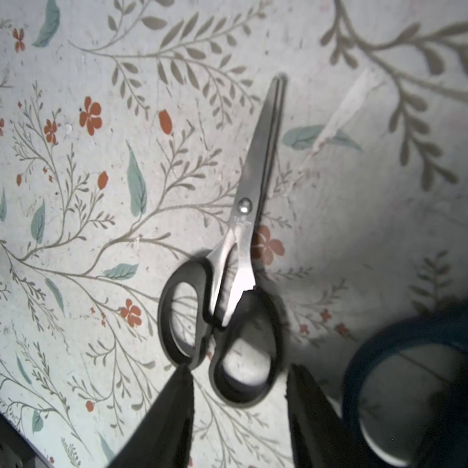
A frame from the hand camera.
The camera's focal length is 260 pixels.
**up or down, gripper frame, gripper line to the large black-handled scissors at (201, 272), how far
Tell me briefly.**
Estimate: 0.026 m up.

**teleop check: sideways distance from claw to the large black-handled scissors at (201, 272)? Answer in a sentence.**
My estimate is 0.018 m to the left.

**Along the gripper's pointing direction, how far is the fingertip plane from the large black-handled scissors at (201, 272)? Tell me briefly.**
Still 0.025 m.

